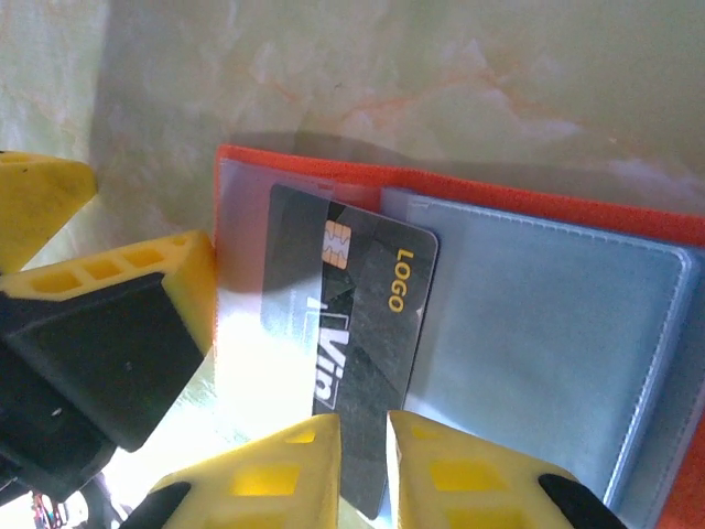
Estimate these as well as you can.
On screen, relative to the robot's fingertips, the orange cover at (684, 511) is lower.
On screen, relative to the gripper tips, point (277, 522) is lower.
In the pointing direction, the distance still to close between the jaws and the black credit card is 1.2 in.
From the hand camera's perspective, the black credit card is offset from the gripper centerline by 1.1 in up.
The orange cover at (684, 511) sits 2.5 in from the gripper's fingertips.
